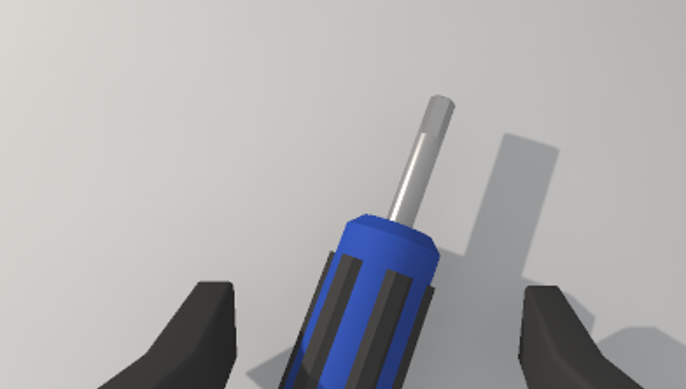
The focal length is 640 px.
Input: Tell me how far it is between the screwdriver at pixel x=354, y=349 and the surface at x=160, y=58.
[A] 1.7 inches [B] 0.4 inches [C] 0.8 inches [D] 3.6 inches
Output: D
Input: Tell me how far it is between the surface at x=121, y=212 and the surface at x=462, y=246.
[A] 4.7 inches [B] 3.3 inches [C] 2.3 inches [D] 6.6 inches
Output: B
Input: Tell me how far it is between the surface at x=282, y=7 and the surface at x=476, y=83.
[A] 0.6 inches [B] 1.1 inches [C] 2.2 inches
Output: C
Input: Is the screwdriver at pixel x=354, y=349 in front of the surface at x=282, y=7, as seen from the camera?
[A] Yes [B] No
Output: A
Input: Check: the surface at x=121, y=212 nearer than 2.9 inches to camera?
[A] No [B] Yes
Output: A
